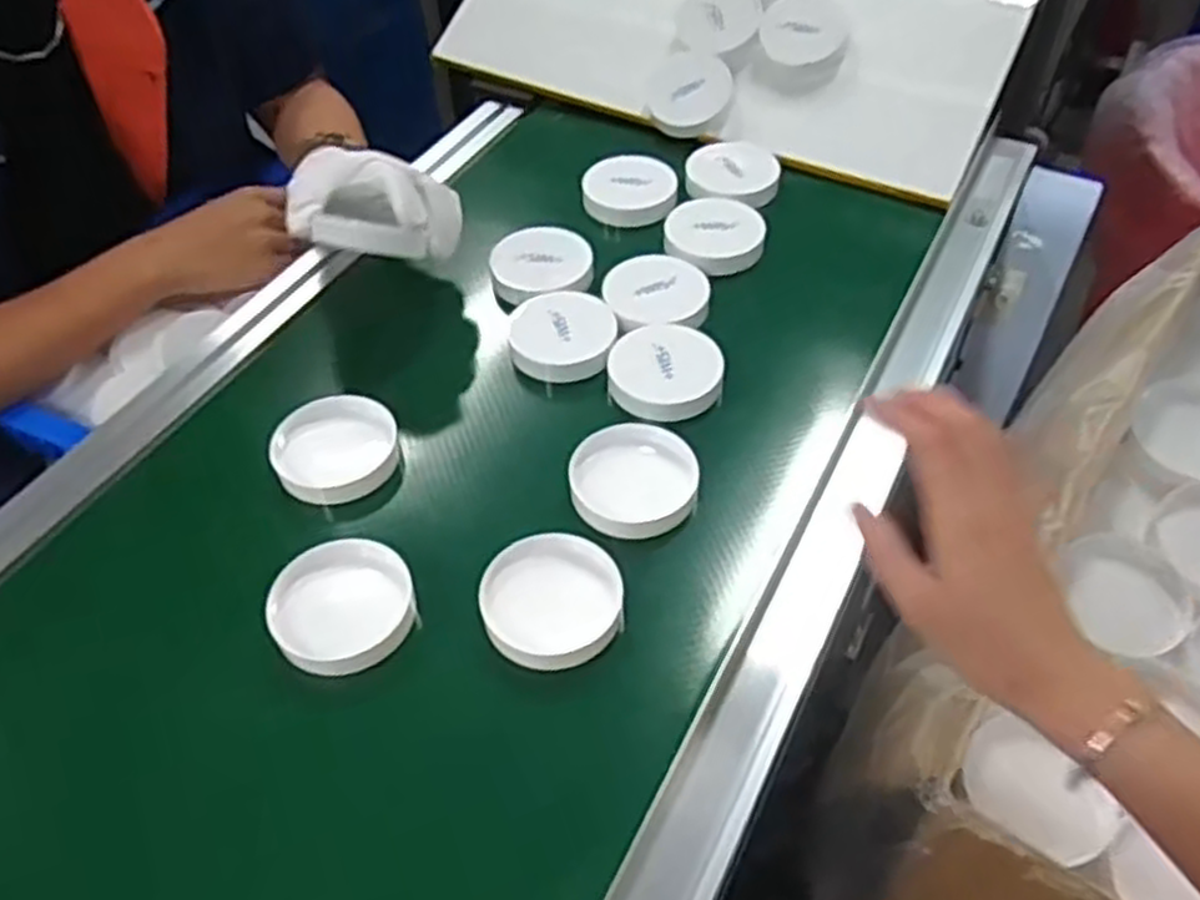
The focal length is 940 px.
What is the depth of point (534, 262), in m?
0.714
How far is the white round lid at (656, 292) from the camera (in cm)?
69.3
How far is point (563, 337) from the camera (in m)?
0.650
